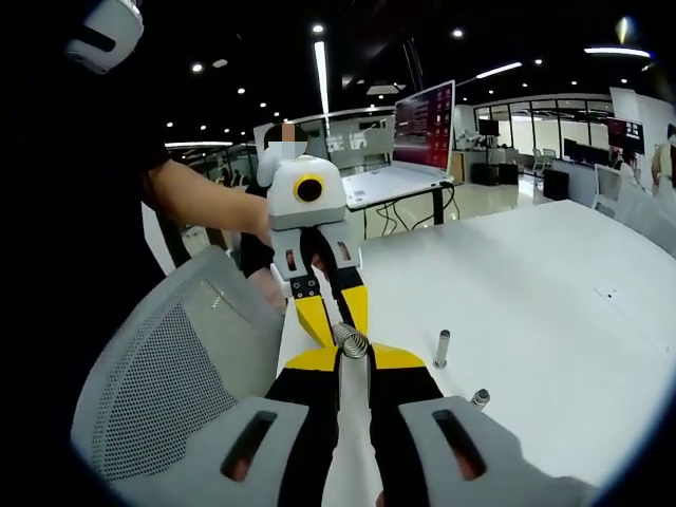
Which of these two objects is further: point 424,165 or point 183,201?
point 424,165

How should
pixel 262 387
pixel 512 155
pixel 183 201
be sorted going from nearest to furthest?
pixel 262 387 → pixel 183 201 → pixel 512 155

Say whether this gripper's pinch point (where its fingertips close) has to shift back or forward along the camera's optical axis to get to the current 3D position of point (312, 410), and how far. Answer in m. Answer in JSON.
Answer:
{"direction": "back", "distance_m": 0.067}

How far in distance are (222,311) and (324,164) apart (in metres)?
0.232

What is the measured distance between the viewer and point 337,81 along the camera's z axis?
12.725 feet

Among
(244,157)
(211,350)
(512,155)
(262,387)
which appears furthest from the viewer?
(244,157)

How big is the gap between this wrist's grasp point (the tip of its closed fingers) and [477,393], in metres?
0.125

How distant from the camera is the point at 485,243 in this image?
0.476 metres

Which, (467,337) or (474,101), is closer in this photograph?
(467,337)

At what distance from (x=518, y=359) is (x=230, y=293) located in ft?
1.328

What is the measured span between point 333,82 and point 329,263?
204.60 inches

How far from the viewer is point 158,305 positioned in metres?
0.184

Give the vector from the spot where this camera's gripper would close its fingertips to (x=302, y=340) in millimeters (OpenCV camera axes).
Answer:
(-72, 76, 188)

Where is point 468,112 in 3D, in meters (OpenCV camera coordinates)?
(3.323, -3.768, 4.648)

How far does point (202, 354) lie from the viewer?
20.1 centimetres

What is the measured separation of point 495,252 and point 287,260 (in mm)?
450

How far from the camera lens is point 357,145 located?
5427 mm

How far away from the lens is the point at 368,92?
14.650ft

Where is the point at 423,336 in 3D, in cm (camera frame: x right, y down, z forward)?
(10.4, 12.0, 28.0)

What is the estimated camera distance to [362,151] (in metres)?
5.481

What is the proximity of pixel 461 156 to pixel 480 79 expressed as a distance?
7.795ft

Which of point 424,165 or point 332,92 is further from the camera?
point 332,92

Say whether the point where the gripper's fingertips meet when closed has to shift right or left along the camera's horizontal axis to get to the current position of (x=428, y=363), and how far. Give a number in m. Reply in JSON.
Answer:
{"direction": "right", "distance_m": 0.095}

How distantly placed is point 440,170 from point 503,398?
477 mm

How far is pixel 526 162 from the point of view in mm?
3993

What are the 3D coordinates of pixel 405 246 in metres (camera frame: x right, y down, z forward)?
(0.142, -0.007, 0.542)

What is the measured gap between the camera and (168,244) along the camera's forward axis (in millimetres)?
1601
